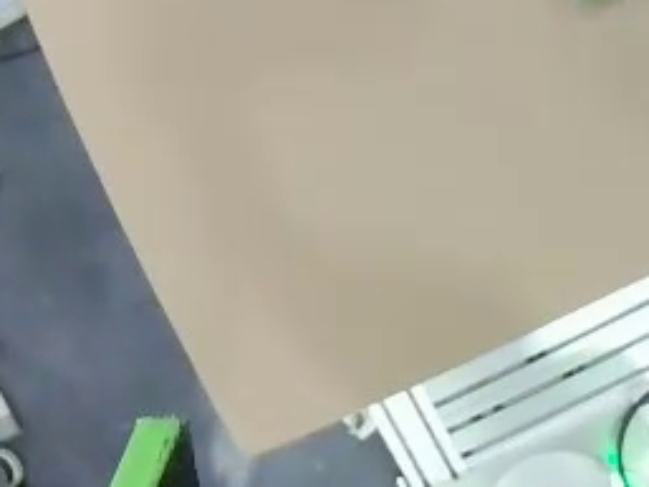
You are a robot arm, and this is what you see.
Q1. Using depth, how far is the spot at [435, 447] from the spot at [36, 1]?
A1. 22 inches.

Q2. What is the distance between the camera and the spot at [435, 447]?
A2. 35 inches.

Q3. Could you estimate how far the spot at [640, 26] is from the camera?
A3. 27 inches.

Q4. I'm wondering how far the spot at [77, 97] is from the spot at [309, 422].
A4. 14 inches.

Q5. What distance separates the spot at [316, 119] from the spot at [385, 334]?
A5. 7 inches.

Q6. distance camera the spot at [385, 334]
A6. 30 inches.

Q7. Checking: how far is the spot at [36, 1] from my camera right now?
A7. 30 inches.

